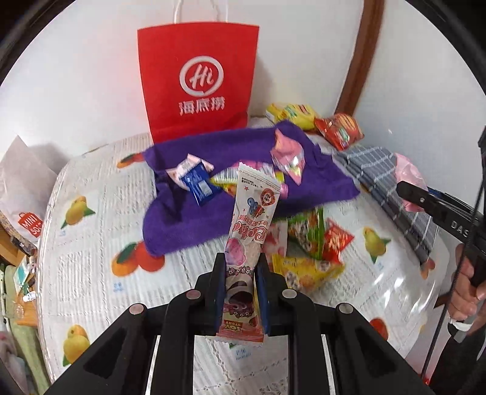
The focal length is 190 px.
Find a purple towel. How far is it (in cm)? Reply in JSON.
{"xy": [176, 224], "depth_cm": 22.0}
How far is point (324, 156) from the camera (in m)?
0.342
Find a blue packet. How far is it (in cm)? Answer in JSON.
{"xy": [196, 179], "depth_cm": 28.3}
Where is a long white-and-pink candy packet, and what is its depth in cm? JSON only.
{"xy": [257, 191], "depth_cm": 13.0}
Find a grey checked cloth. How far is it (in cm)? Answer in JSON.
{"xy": [372, 166], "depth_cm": 37.0}
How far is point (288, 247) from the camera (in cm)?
24.3
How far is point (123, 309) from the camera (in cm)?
17.6
